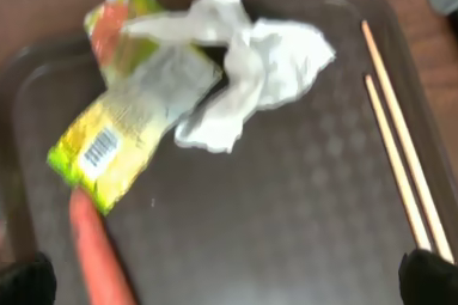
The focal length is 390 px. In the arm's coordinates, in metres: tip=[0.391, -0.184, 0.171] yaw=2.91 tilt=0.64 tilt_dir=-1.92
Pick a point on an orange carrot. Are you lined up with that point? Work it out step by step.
Orange carrot: at (108, 275)
Where the gripper would land, going straight down: (205, 226)
Offset right in the picture: about -0.060 m
Offset up in the picture: about -0.030 m
Picture right, in the arm's axes = (cos(yaw), sin(yaw)) = (cos(2.91), sin(2.91)) = (-0.973, 0.230)
Picture up, in the arm's axes = (-sin(yaw), cos(yaw)) = (-0.230, -0.973)
Move = offset right * picture right + offset up * picture up = -0.060 * (-0.973, 0.230) + (-0.030) * (-0.230, -0.973) = (0.065, 0.015) m
Target = tip + move = (0.391, -0.184) + (0.065, 0.015) = (0.456, -0.169) m
Distance to move = sqrt(0.065^2 + 0.015^2) = 0.067 m
Lined up (within 0.02 m)? 0.067 >= 0.02, so no
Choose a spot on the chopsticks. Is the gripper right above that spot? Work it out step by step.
Chopsticks: at (397, 158)
Where the gripper would land, going straight down: (205, 226)
Offset right in the picture: about 0.136 m
Offset up in the picture: about 0.049 m
Picture right, in the arm's axes = (cos(yaw), sin(yaw)) = (cos(2.91), sin(2.91)) = (-0.973, 0.230)
Picture up, in the arm's axes = (-sin(yaw), cos(yaw)) = (-0.230, -0.973)
Move = offset right * picture right + offset up * picture up = 0.136 * (-0.973, 0.230) + 0.049 * (-0.230, -0.973) = (-0.144, -0.016) m
Target = tip + move = (0.391, -0.184) + (-0.144, -0.016) = (0.247, -0.200) m
Distance to move = sqrt((-0.144)^2 + (-0.016)^2) = 0.145 m
Lined up (within 0.02 m)? 0.145 >= 0.02, so no
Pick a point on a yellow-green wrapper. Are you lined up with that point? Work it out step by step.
Yellow-green wrapper: at (130, 114)
Where the gripper would land, going straight down: (205, 226)
Offset right in the picture: about -0.050 m
Offset up in the picture: about 0.071 m
Picture right, in the arm's axes = (cos(yaw), sin(yaw)) = (cos(2.91), sin(2.91)) = (-0.973, 0.230)
Picture up, in the arm's axes = (-sin(yaw), cos(yaw)) = (-0.230, -0.973)
Move = offset right * picture right + offset up * picture up = -0.050 * (-0.973, 0.230) + 0.071 * (-0.230, -0.973) = (0.032, -0.081) m
Target = tip + move = (0.391, -0.184) + (0.032, -0.081) = (0.423, -0.265) m
Distance to move = sqrt(0.032^2 + (-0.081)^2) = 0.087 m
Lined up (within 0.02 m)? 0.087 >= 0.02, so no
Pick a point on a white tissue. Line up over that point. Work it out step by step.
White tissue: at (255, 73)
Where the gripper would land, going straight down: (205, 226)
Offset right in the picture: about 0.024 m
Offset up in the picture: about 0.088 m
Picture right, in the arm's axes = (cos(yaw), sin(yaw)) = (cos(2.91), sin(2.91)) = (-0.973, 0.230)
Picture up, in the arm's axes = (-sin(yaw), cos(yaw)) = (-0.230, -0.973)
Move = offset right * picture right + offset up * picture up = 0.024 * (-0.973, 0.230) + 0.088 * (-0.230, -0.973) = (-0.044, -0.080) m
Target = tip + move = (0.391, -0.184) + (-0.044, -0.080) = (0.347, -0.264) m
Distance to move = sqrt((-0.044)^2 + (-0.080)^2) = 0.091 m
Lined up already (within 0.02 m)? 0.091 >= 0.02, so no
